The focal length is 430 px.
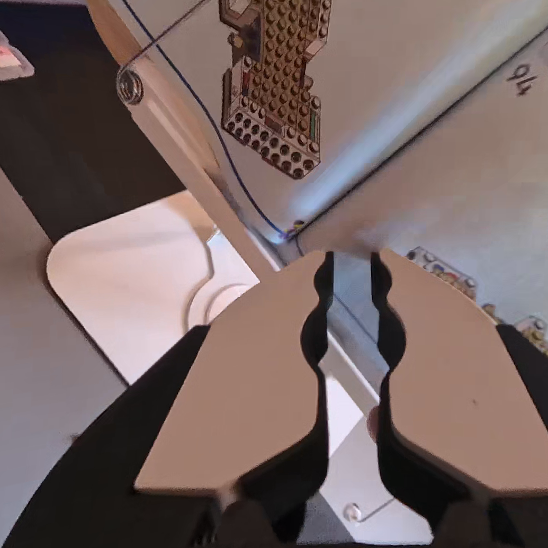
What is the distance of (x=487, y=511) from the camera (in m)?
0.056

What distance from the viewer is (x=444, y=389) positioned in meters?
0.074

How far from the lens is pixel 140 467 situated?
0.071 metres

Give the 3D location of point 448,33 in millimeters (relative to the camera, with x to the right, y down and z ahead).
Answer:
(49, -67, 113)

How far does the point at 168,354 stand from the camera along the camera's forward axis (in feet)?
0.305

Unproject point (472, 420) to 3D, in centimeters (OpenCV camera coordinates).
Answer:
(3.4, 2.5, 6.8)

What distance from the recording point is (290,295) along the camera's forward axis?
0.106m

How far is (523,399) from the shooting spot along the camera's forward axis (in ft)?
0.227

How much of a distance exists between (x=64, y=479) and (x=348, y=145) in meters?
0.111

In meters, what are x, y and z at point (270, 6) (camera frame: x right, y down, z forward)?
(0.001, -0.087, 0.143)

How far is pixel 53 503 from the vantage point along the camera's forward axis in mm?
68

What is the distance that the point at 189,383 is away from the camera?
85 mm

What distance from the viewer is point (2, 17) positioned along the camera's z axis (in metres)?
0.353
